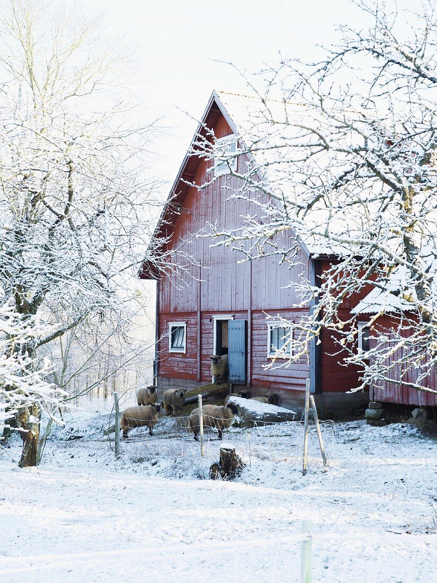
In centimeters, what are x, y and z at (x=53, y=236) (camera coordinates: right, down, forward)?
(-309, -104, 1090)

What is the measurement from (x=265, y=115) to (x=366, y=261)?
222 centimetres

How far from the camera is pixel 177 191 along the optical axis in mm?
23750

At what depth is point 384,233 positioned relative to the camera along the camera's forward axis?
6.47 metres

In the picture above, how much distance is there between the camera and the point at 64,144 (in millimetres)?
10250

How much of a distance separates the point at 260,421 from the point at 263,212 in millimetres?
6824

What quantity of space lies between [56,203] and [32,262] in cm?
173

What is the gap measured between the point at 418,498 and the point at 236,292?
12284 millimetres

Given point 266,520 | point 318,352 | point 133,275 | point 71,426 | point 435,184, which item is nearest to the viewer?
point 435,184

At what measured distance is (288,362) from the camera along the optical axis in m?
6.62

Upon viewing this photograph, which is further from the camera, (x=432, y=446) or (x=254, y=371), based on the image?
(x=254, y=371)

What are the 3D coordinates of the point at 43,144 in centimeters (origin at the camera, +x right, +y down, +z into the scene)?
(-302, -253, 1005)

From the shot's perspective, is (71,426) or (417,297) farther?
(71,426)

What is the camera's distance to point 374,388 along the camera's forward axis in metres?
15.8

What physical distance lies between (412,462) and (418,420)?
147 inches

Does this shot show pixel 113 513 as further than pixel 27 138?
No

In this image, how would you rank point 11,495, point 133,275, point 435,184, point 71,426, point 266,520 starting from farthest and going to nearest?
point 71,426
point 133,275
point 11,495
point 266,520
point 435,184

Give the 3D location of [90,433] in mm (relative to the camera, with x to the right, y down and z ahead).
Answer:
(-4205, 4665, 19109)

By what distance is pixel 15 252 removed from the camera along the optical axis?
10188 mm

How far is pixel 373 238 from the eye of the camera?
6.56 m

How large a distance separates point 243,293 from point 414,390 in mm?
7229

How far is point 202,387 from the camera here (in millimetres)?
21219

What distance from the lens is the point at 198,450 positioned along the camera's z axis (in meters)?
12.9
